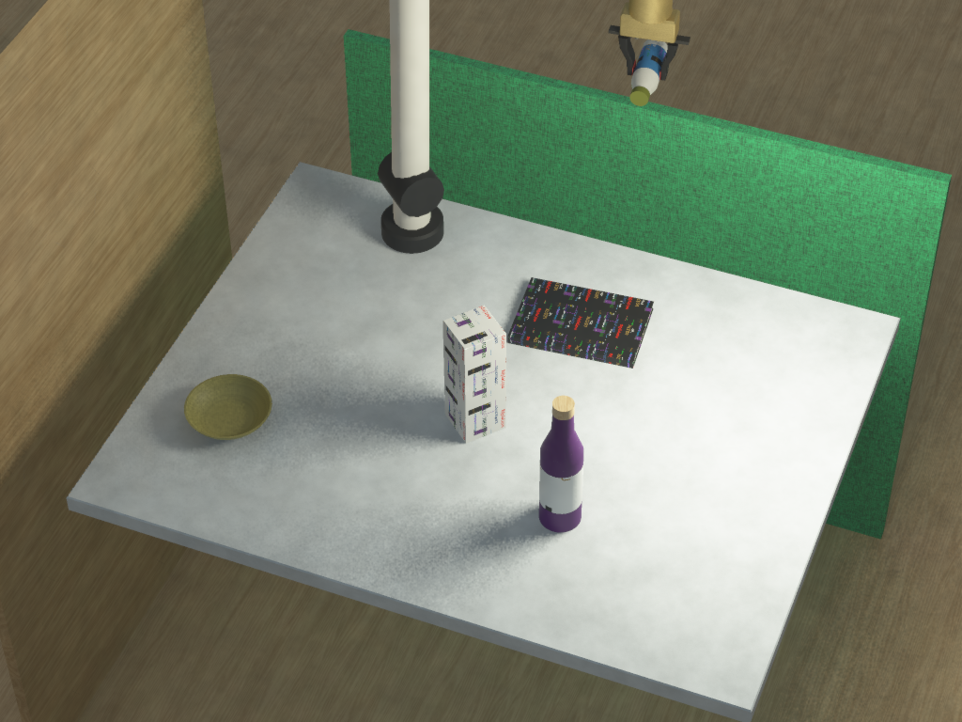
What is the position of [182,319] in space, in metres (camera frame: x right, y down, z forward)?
(-0.507, -0.071, 3.788)

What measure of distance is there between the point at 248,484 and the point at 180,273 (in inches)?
25.95

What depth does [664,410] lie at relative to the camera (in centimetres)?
327.8

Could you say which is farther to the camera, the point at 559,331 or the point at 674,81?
the point at 674,81

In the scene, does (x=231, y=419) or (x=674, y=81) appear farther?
(x=674, y=81)

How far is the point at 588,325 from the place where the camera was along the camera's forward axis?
3.38m

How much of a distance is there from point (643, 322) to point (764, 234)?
0.41m

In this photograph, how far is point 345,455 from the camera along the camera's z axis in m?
3.22

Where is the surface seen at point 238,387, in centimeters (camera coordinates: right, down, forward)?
(-35.9, 4.0, 329.4)

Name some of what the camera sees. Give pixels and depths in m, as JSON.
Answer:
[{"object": "box", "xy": [474, 373], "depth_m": 3.140}]

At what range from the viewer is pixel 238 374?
3293 mm

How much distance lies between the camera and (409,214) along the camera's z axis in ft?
11.35

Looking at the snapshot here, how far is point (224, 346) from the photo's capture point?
337.6cm

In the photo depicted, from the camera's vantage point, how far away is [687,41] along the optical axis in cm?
348.9

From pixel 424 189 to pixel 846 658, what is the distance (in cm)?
116.8

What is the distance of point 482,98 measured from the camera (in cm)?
372.2

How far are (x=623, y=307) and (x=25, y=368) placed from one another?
0.90 metres

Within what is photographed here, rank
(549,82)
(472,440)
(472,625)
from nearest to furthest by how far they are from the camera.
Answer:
(472,625) < (472,440) < (549,82)
